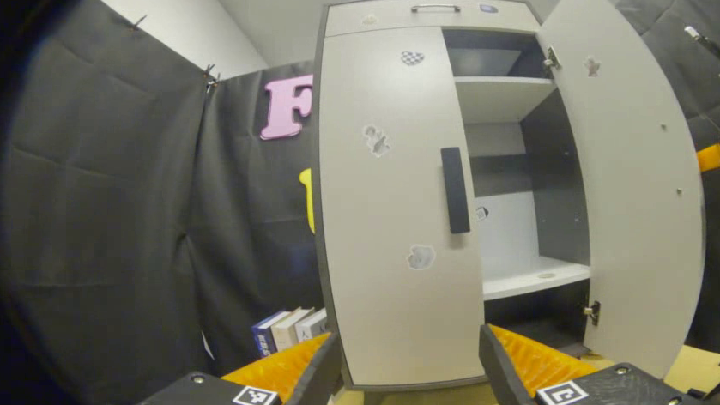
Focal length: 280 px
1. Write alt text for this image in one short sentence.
A wide-angle view of a partly open cabinet against black fabric.
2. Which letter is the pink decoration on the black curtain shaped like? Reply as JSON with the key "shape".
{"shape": "letter F"}
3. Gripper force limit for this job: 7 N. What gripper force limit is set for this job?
7 N
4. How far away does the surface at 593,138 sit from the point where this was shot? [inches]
13.4in.
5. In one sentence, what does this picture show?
A light-coloured cabinet with its right door open stands in front of black curtains, with a few books to its left and two orange-padded gripper fingers at the bottom of the view.
